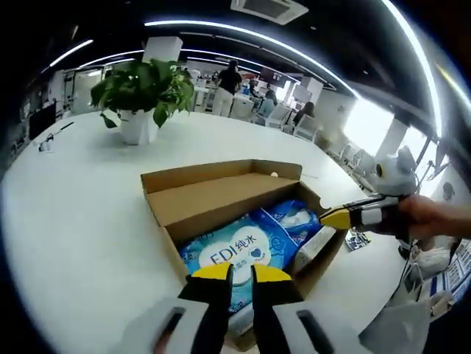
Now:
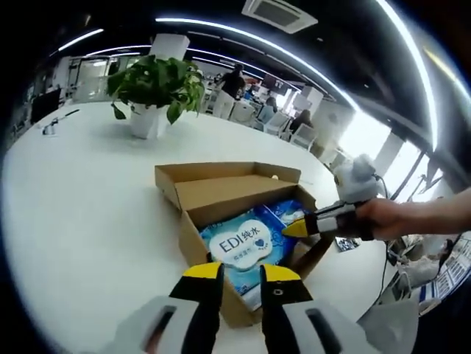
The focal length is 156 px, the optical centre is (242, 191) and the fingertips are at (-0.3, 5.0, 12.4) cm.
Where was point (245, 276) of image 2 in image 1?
[240, 291]
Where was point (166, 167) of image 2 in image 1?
[151, 174]
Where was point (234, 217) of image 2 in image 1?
[227, 225]
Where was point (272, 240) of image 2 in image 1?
[271, 248]
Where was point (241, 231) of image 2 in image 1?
[235, 241]
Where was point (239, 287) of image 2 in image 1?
[234, 303]
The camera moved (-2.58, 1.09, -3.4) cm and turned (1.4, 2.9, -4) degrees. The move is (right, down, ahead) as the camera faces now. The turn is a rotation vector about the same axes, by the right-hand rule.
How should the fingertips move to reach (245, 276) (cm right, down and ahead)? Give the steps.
In image 1: (240, 291)
Lens distortion: too large to triangulate
Estimated depth ≈ 19.7 cm
Right of the camera ≈ 0.4 cm
Down from the camera ≈ 11.9 cm
Offset = (right, down, depth) - fingertips = (0.4, 11.9, 19.7) - (-0.3, 5.0, 12.4) = (0.7, 6.9, 7.3) cm
Would the fingertips close on that exact spot? no
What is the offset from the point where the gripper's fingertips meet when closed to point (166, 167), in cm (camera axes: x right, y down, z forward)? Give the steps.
In image 1: (151, 174)
Lens distortion: too large to triangulate
Estimated depth ≈ 28.7 cm
Right of the camera ≈ -15.4 cm
Down from the camera ≈ -5.0 cm
Offset = (right, down, depth) - fingertips = (-15.4, -5.0, 28.7) - (-0.3, 5.0, 12.4) = (-15.1, -10.0, 16.3) cm
Would the fingertips close on that exact spot? no
